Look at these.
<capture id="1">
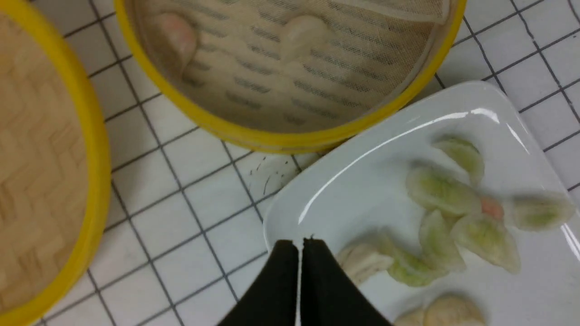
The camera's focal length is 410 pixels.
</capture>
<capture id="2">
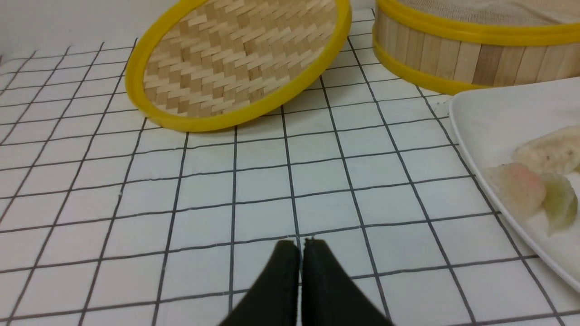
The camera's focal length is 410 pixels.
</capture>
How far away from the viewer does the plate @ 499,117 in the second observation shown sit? The distance between the lens and the plate @ 499,117 in the second observation shown is 360 mm.
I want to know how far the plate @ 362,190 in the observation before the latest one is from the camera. Relative to the camera, the plate @ 362,190 in the observation before the latest one sits at a depth of 340 mm.
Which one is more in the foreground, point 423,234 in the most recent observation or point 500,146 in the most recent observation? Out of point 423,234 in the most recent observation and point 500,146 in the most recent observation, closest to the camera is point 423,234 in the most recent observation.
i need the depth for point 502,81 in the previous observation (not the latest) Point 502,81 in the previous observation (not the latest) lies at roughly 346 mm from the camera.
